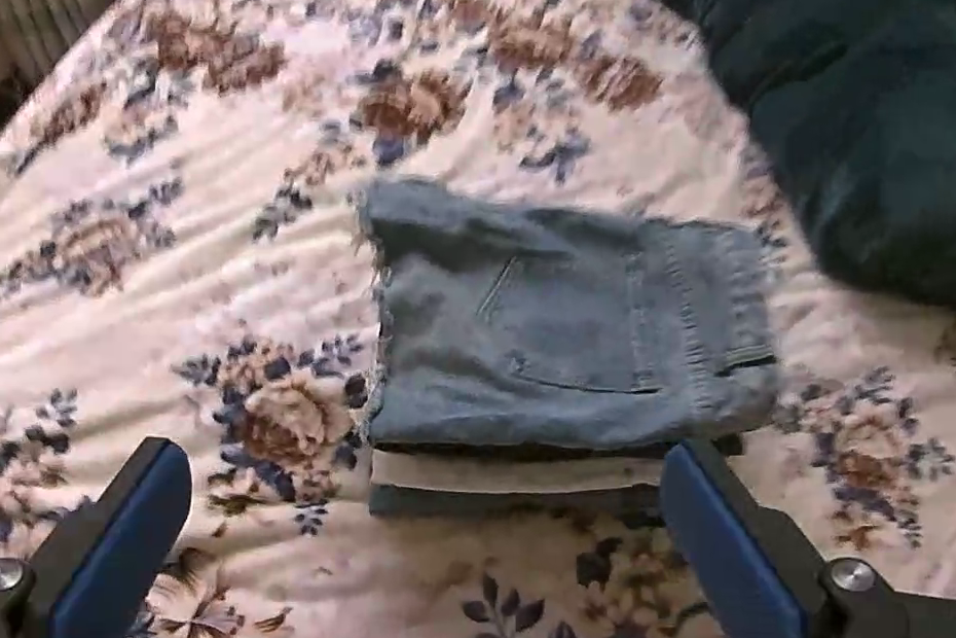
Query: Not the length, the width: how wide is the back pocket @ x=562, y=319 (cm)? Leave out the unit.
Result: 13.2
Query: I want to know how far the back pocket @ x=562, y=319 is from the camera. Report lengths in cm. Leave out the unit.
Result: 49.6
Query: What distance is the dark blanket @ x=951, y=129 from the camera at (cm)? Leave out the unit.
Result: 56.4
